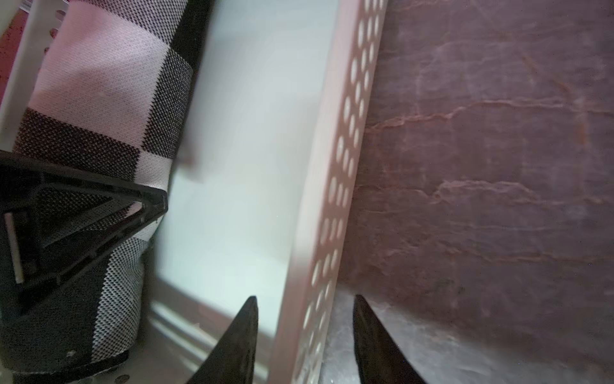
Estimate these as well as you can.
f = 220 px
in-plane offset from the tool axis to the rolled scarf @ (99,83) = Left 5.4 inches, then up 3.2 inches.
